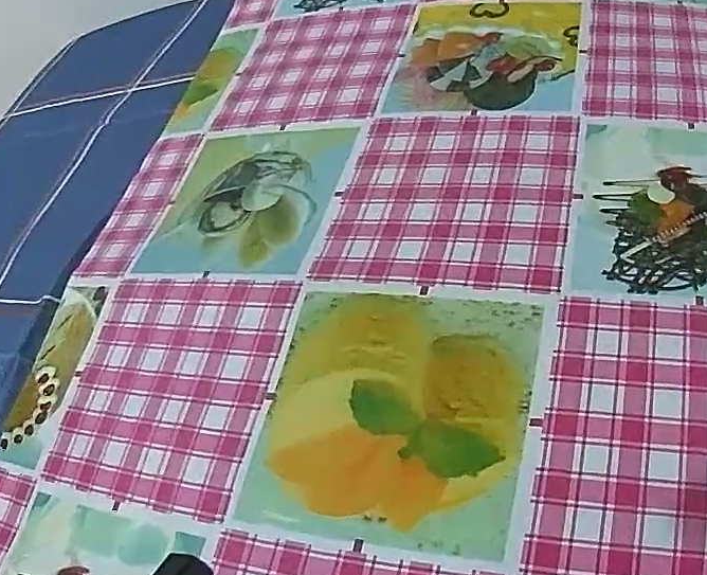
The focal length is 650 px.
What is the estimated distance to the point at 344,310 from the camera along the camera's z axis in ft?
1.002

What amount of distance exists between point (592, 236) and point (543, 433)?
0.105 m

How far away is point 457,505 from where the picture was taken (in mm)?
232

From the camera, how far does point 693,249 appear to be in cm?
27.1

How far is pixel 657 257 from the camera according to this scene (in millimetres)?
274

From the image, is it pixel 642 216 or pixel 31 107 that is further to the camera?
pixel 31 107

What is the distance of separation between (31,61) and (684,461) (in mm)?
845

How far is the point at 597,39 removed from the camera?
1.235 ft

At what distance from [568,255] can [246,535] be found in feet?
0.621

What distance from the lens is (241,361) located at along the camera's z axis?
0.309 meters

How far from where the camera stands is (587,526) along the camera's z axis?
211mm

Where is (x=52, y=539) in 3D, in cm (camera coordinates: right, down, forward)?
(-15.4, 11.6, 28.0)

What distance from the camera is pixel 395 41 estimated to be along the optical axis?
17.04 inches

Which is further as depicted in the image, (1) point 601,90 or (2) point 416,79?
(2) point 416,79

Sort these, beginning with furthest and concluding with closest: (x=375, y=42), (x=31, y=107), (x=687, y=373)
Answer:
(x=31, y=107), (x=375, y=42), (x=687, y=373)

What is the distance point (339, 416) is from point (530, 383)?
8.2 centimetres

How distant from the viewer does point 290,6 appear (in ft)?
1.637

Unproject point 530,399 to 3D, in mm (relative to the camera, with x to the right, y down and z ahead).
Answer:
(71, 45, 251)

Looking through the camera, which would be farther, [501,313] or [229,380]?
[229,380]

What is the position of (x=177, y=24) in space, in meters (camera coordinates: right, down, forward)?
(-0.185, -0.265, 0.604)

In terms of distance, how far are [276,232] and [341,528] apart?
174 millimetres

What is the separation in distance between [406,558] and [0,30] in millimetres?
817

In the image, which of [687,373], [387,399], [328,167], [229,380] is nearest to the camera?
[687,373]
